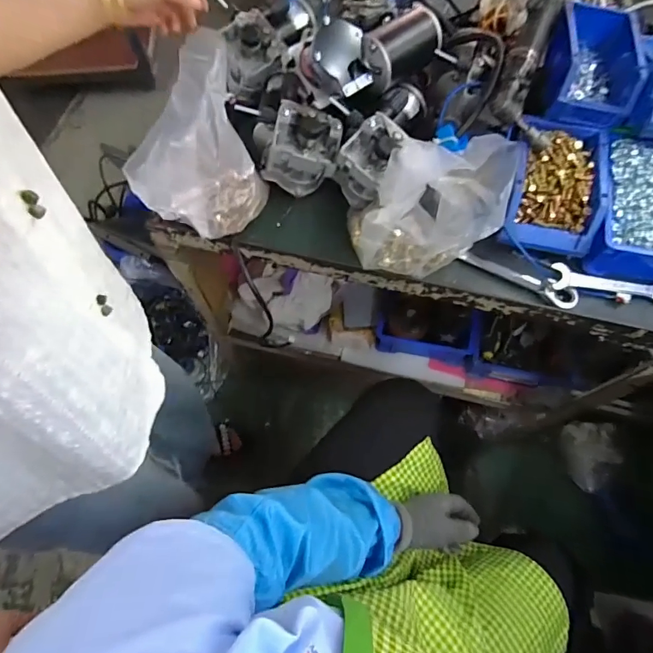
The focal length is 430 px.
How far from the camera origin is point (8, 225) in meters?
0.288

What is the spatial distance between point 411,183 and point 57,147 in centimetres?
190.3

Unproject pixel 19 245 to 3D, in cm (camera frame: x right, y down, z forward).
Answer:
(-21.4, -5.6, 29.6)

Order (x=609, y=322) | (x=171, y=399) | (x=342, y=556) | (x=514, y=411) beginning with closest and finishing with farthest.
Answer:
(x=342, y=556)
(x=609, y=322)
(x=171, y=399)
(x=514, y=411)

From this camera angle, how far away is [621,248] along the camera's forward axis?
1.747 ft

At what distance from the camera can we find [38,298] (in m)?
0.304

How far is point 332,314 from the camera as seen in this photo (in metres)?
0.965

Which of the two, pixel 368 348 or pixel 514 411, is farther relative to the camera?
pixel 514 411

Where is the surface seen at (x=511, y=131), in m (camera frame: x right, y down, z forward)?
(0.251, -0.264, 0.589)

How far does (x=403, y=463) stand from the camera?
59.3 centimetres

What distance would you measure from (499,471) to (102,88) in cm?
221.0

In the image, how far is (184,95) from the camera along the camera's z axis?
0.464 m

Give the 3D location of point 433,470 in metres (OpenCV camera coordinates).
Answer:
(0.155, 0.210, 0.623)

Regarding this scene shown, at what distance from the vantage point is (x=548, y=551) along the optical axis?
2.384 feet

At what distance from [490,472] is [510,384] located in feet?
1.240

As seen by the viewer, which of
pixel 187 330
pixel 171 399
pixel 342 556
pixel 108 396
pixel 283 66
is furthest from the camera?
pixel 187 330

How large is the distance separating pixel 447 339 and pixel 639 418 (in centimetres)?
68.2

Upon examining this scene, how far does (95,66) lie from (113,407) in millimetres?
1675

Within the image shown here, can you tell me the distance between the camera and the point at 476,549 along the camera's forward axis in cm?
67.6

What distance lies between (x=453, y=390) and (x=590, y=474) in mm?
528

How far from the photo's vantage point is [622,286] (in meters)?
0.559

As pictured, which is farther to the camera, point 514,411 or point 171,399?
point 514,411

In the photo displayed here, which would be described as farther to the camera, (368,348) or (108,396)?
(368,348)
